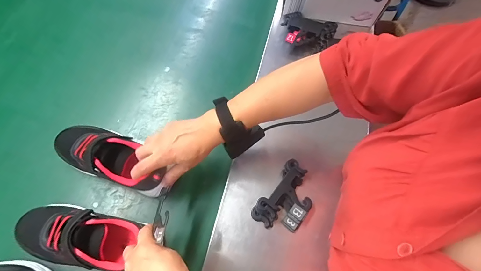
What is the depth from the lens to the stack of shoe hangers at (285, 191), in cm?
41.2
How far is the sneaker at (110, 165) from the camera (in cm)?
41.1
